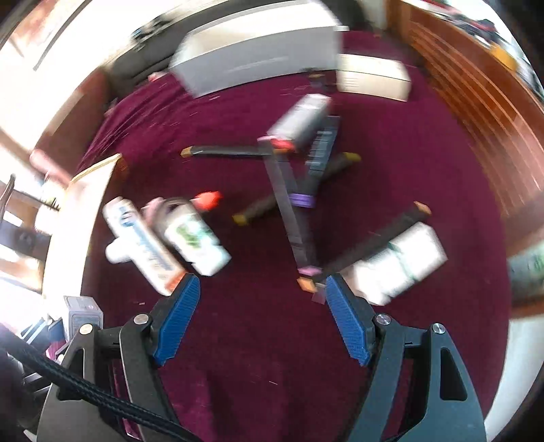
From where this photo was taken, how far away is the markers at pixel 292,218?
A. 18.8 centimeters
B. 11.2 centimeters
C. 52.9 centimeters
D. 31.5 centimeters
A.
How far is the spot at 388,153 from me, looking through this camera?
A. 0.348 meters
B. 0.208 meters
B.
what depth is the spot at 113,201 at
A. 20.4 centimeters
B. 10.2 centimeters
A.
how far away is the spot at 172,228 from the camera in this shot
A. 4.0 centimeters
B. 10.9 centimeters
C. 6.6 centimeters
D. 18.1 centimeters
D.
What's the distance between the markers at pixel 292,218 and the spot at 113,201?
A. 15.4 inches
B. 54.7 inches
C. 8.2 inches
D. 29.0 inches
C.
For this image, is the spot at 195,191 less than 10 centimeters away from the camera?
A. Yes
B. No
B.
